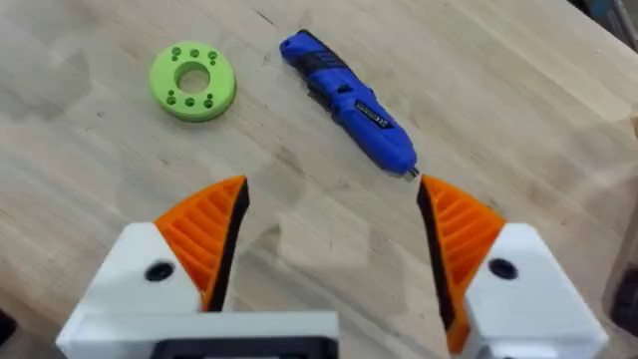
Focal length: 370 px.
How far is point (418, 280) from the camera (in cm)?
41.9
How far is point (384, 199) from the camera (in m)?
0.430
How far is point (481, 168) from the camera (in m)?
0.460
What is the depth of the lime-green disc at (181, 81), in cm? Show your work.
Real span ≈ 8.9 cm
Opposite edges: (150, 81), (234, 81)
Apparent span = 234 - 150 = 84 px
Distance = focal length × real span / apparent span = 370 × 8.9 / 84 = 39.2 cm
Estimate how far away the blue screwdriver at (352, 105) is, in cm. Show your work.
Real span ≈ 5.3 cm
Opposite edges: (336, 121), (370, 89)
Apparent span = √((370 - 336)² + (121 - 89)²) = 47 px
Distance = focal length × real span / apparent span = 370 × 5.3 / 47 = 41.7 cm
